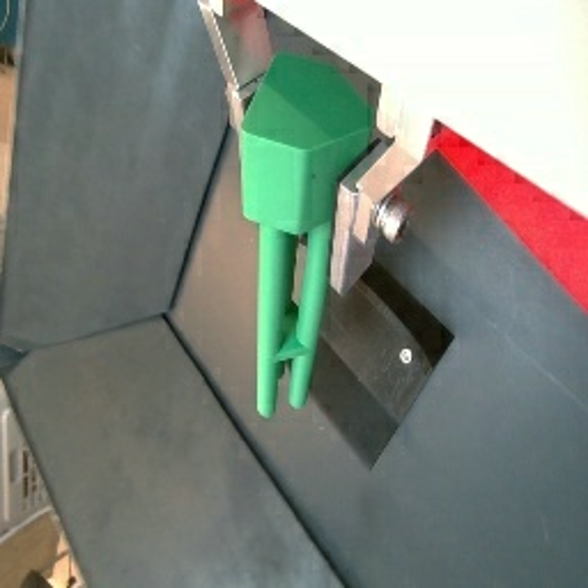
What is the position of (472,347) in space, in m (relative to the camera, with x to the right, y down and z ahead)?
(0.148, 0.032, 0.285)

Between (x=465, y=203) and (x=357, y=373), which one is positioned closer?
(x=465, y=203)

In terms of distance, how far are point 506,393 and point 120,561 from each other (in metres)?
0.408

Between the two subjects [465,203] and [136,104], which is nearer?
[465,203]

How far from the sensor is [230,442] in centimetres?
42.9

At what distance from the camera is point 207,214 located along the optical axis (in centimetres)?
43.7

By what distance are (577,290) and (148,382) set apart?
44.5 cm

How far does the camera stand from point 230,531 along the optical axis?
39.3 cm

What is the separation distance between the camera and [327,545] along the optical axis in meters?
0.383

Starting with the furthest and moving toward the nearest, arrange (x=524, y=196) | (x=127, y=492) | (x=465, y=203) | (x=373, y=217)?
(x=127, y=492)
(x=465, y=203)
(x=524, y=196)
(x=373, y=217)

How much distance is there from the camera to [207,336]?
458 millimetres

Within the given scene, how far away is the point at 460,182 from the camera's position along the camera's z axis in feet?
0.913

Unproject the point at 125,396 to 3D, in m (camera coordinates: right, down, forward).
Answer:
(-0.210, 0.100, 0.462)

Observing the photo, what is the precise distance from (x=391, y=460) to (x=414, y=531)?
5.2 centimetres

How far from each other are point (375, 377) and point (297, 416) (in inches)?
4.05

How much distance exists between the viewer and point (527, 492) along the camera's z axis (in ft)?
0.893

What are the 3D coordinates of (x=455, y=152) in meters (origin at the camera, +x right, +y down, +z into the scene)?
(0.110, -0.069, 0.233)

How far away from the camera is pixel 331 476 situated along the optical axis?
1.220 ft

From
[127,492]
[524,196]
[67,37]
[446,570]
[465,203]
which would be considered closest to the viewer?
[524,196]

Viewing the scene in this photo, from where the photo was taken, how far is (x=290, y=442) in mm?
399

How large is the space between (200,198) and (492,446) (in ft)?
1.156

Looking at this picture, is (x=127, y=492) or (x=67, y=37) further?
(x=127, y=492)

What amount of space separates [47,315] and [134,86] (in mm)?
271
